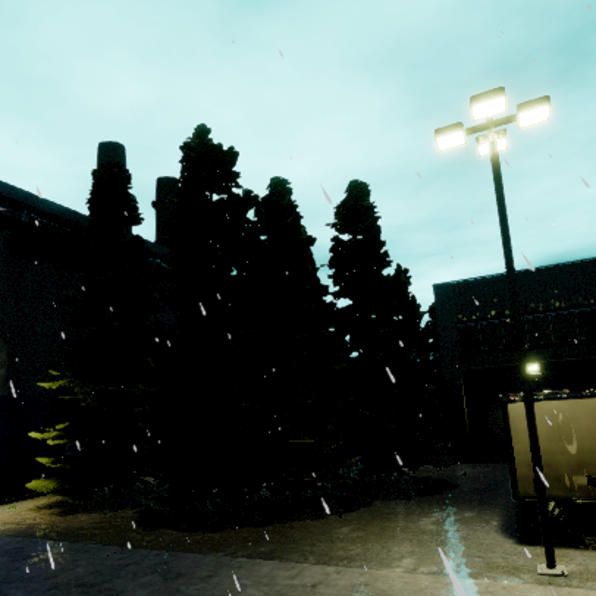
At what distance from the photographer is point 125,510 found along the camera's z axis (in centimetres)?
1812

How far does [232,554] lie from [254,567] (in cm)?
180

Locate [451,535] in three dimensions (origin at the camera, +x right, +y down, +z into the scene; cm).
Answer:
(412, 641, 1224)

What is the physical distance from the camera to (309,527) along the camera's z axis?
544 inches

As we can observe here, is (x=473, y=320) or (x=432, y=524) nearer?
(x=432, y=524)

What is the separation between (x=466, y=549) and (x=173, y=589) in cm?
689

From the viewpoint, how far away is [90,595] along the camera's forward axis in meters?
8.98

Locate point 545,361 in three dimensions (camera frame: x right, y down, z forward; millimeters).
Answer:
(12800, 3423, 24610)

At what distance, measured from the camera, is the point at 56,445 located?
24.8 metres

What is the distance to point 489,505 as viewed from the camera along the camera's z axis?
15.3 meters

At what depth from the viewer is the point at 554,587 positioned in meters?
8.16

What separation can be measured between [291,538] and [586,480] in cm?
762

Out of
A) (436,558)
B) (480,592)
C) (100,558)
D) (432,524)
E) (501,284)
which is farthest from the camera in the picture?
(501,284)

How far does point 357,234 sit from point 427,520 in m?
13.0

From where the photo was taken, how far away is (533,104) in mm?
10921

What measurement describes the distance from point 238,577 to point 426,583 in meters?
3.88

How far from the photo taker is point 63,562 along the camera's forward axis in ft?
36.8

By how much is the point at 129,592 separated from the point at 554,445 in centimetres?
1009

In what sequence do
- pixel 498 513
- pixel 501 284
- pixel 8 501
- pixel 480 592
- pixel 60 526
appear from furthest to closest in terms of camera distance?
pixel 501 284, pixel 8 501, pixel 60 526, pixel 498 513, pixel 480 592

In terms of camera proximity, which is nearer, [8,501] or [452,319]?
[8,501]

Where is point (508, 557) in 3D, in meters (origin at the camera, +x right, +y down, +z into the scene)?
(4.77, 5.91, 10.31)

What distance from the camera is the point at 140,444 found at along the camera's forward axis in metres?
21.5
